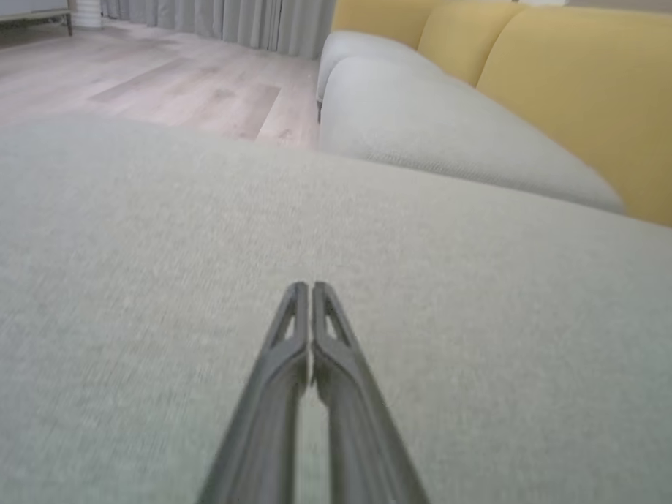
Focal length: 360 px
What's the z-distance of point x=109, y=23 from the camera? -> 290.8 cm.
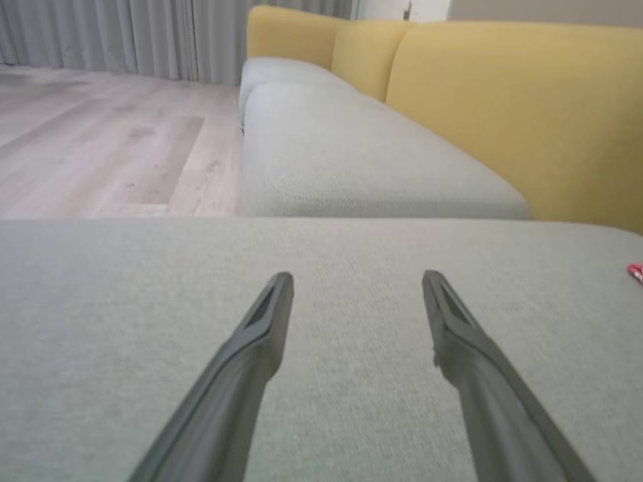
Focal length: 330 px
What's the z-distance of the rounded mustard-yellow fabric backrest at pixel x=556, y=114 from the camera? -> 63.9 cm.
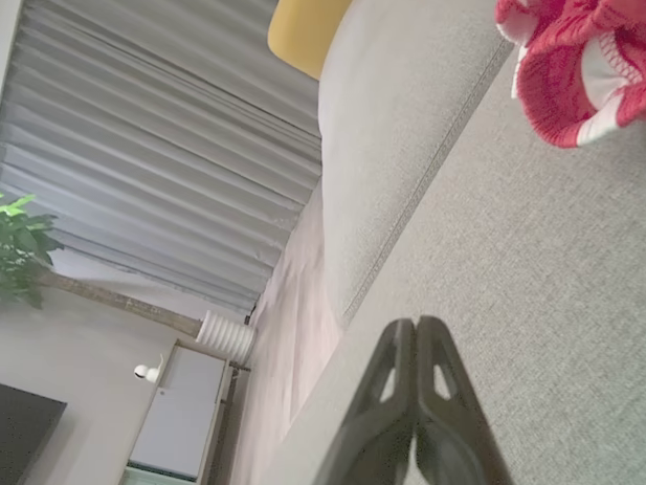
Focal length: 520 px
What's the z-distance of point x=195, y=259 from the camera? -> 433.1 cm.
